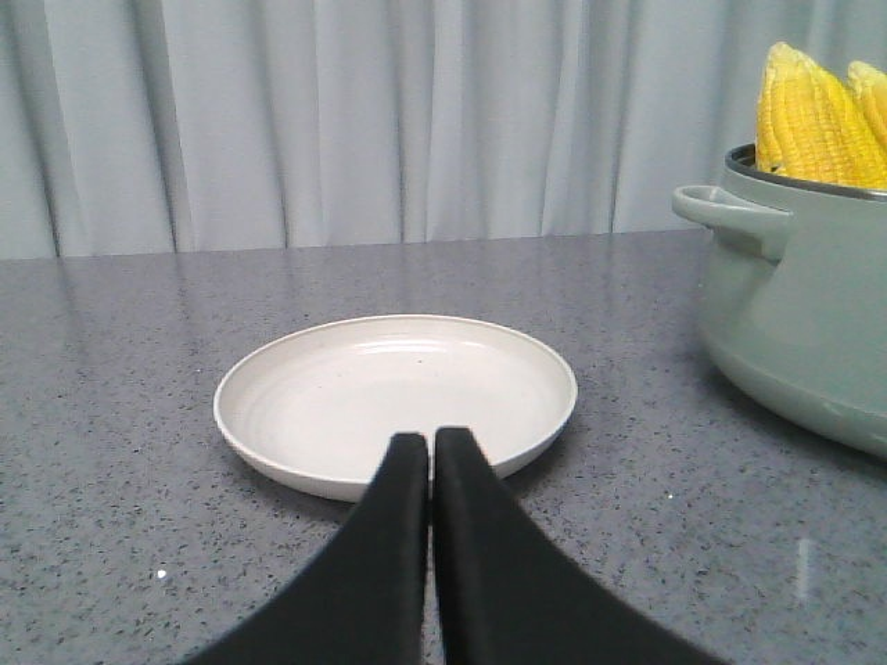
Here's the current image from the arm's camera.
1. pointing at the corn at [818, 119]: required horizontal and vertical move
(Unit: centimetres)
Right by 22.5 centimetres; up by 2.5 centimetres.
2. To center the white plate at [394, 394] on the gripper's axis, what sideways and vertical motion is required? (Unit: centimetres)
Left by 1.6 centimetres; down by 13.2 centimetres.
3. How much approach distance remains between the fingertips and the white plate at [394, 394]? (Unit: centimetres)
26.8 centimetres.
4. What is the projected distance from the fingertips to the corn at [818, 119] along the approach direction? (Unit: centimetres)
29.7 centimetres.
